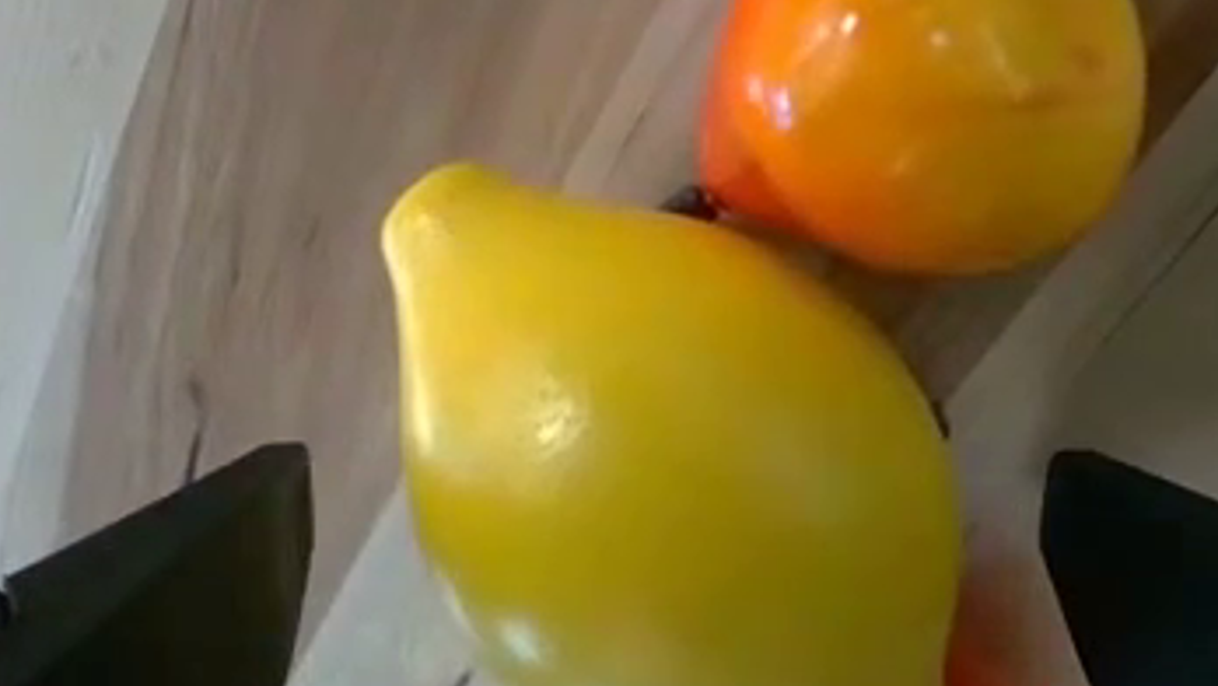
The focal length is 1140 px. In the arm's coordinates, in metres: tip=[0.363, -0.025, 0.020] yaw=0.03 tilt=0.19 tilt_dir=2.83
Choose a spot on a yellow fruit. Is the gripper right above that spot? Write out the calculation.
Yellow fruit: at (680, 474)
Spot straight below the gripper: (679, 519)
Offset right in the image ≈ 0.001 m
Offset up in the image ≈ 0.015 m
Image right, in the arm's axes = (cos(yaw), sin(yaw)) = (cos(0.03), sin(0.03)) = (1.000, 0.030)
Image up, in the arm's axes = (-sin(yaw), cos(yaw)) = (-0.030, 1.000)
Move = offset right * image right + offset up * image up = 0.001 * (1.000, 0.030) + 0.015 * (-0.030, 1.000) = (0.001, 0.015) m
Target = tip + move = (0.363, -0.025) + (0.001, 0.015) = (0.364, -0.010) m
Length of the move = sqrt(0.001^2 + 0.015^2) = 0.015 m
Lined up (within 0.02 m)? 0.015 < 0.02, so yes
